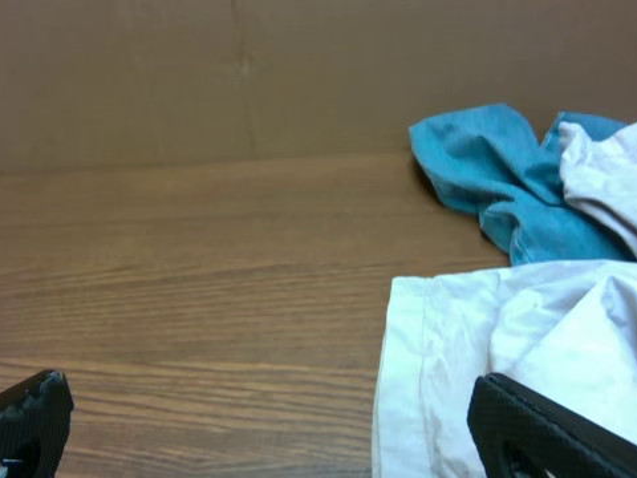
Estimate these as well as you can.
| the blue garment at (499, 165) lateral displacement | right by 23 cm |
| range to the beige garment at (539, 347) from gripper tips | 19 cm |
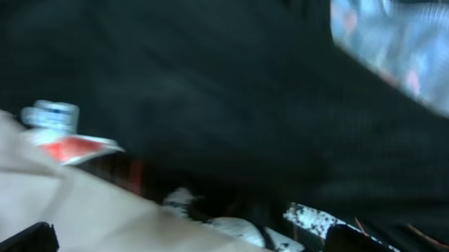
| the small red label at (77, 150) lateral displacement | left by 6 cm |
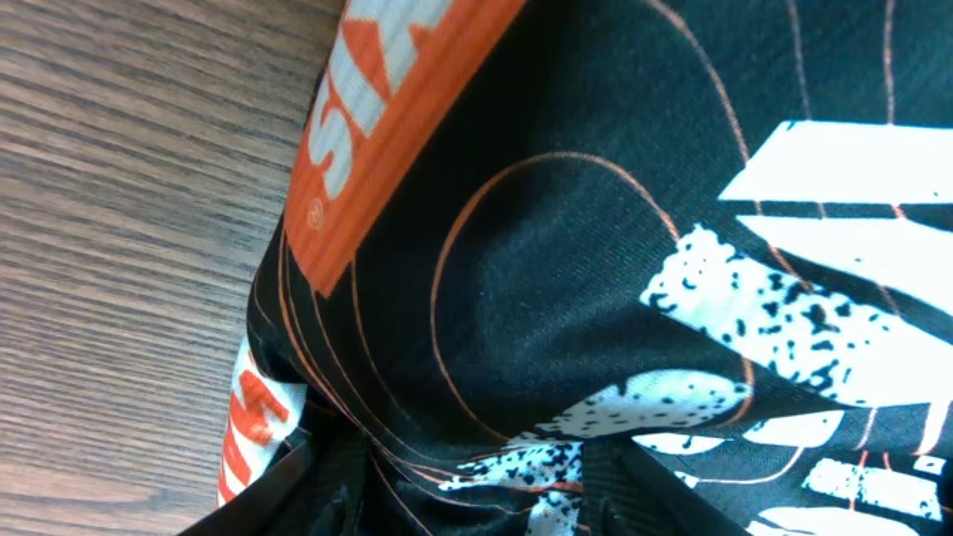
| the orange label at (378, 103) lateral displacement | left by 1 cm |
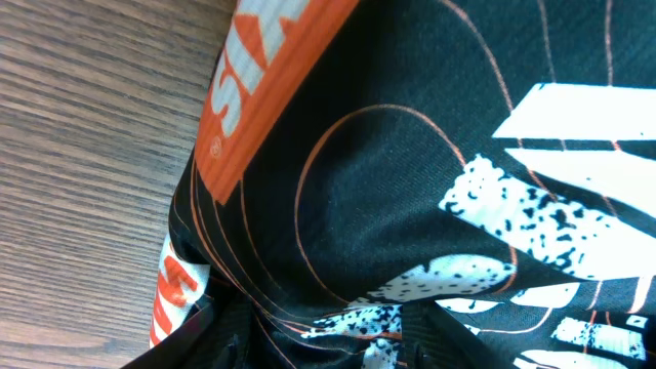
| the black cloth at (390, 174) lateral displacement | right by 1 cm |
